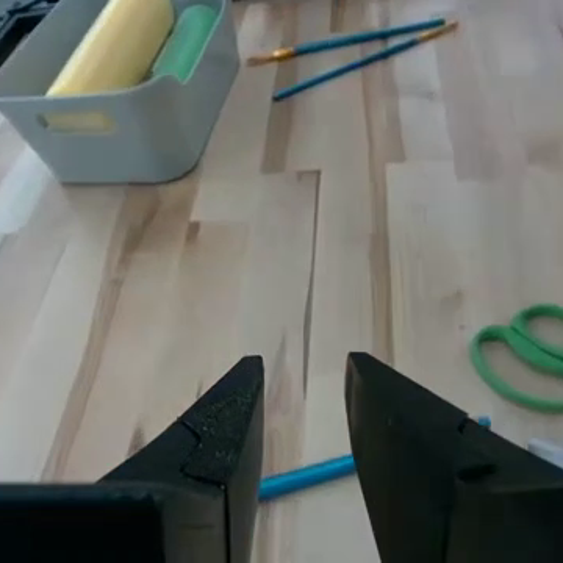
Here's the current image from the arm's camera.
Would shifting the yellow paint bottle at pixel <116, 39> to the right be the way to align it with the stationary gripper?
Yes.
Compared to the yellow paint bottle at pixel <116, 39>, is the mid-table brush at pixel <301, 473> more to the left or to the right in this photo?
right
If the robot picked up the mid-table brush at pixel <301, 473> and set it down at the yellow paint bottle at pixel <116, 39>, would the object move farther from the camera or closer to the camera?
farther
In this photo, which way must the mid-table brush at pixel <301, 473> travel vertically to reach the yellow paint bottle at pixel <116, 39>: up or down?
up
